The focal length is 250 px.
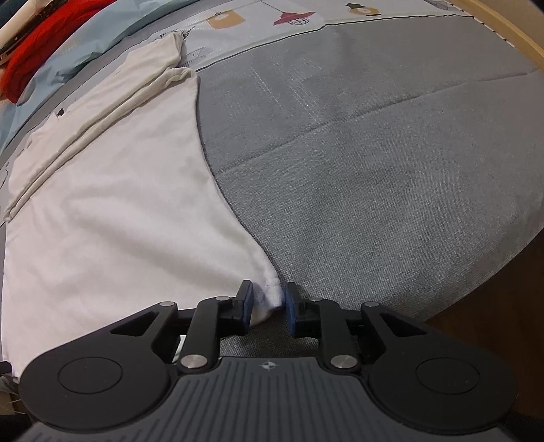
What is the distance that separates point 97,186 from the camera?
24.3cm

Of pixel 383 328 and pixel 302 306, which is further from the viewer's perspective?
pixel 302 306

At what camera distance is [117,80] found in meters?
0.348

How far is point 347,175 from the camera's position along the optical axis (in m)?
0.188

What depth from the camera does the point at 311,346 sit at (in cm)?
13.6

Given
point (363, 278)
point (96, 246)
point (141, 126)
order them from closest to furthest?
point (363, 278) < point (96, 246) < point (141, 126)

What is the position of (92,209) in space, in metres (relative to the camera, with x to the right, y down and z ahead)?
(-0.195, -0.021, 0.231)

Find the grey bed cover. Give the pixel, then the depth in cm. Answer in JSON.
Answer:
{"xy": [374, 169], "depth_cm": 18.6}

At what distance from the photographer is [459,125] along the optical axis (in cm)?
18.4

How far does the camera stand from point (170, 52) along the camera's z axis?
307mm

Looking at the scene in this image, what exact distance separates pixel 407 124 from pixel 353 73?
0.093 meters

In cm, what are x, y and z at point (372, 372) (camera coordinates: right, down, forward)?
(2.5, 3.5, 5.1)

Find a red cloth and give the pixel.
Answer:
(40, 51)

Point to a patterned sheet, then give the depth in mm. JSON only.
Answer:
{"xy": [272, 20], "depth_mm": 327}

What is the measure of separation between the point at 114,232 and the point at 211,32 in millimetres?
385

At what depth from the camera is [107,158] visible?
25.9 cm

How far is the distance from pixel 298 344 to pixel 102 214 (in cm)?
22.6

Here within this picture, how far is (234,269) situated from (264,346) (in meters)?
0.052

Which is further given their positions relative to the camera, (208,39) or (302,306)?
(208,39)

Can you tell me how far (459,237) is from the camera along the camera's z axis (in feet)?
0.492
